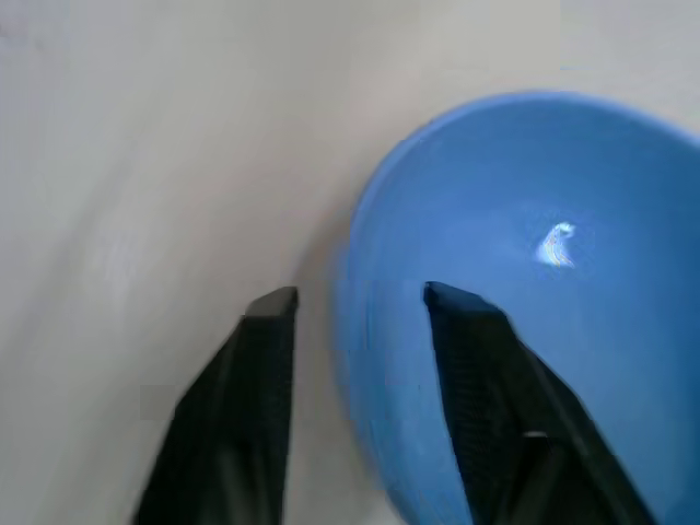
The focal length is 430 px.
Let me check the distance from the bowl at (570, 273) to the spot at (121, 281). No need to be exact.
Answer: 150 millimetres
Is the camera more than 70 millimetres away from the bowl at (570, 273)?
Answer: yes
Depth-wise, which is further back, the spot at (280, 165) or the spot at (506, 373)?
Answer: the spot at (280, 165)
